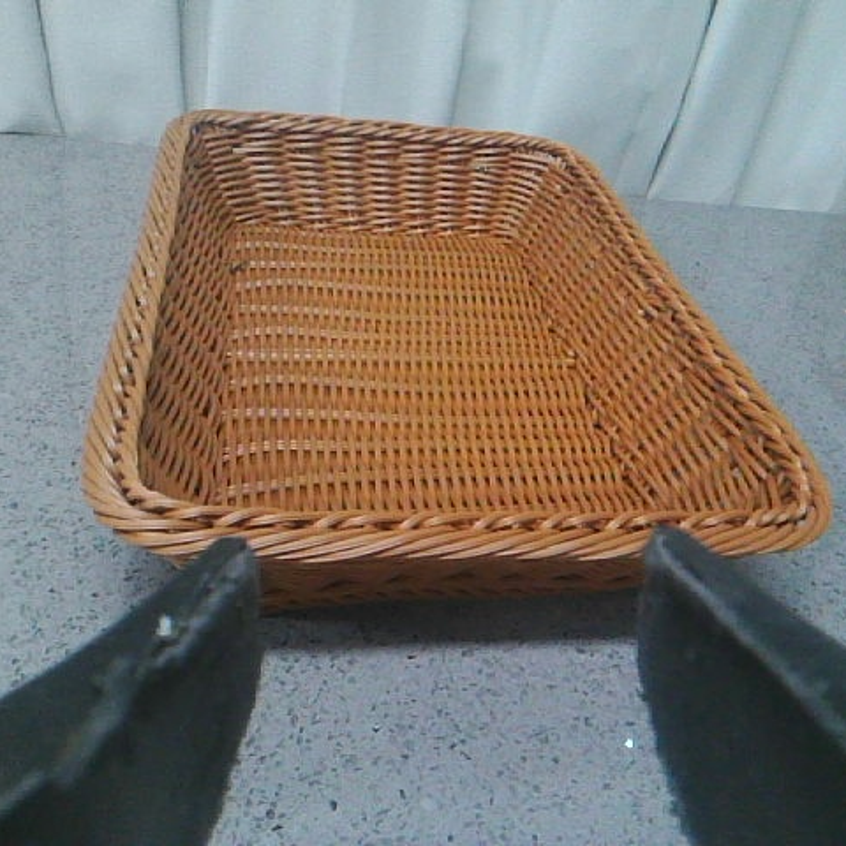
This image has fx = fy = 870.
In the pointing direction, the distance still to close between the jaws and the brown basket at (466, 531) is 128 mm.
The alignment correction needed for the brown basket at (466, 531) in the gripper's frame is 7 mm right and 58 mm down.
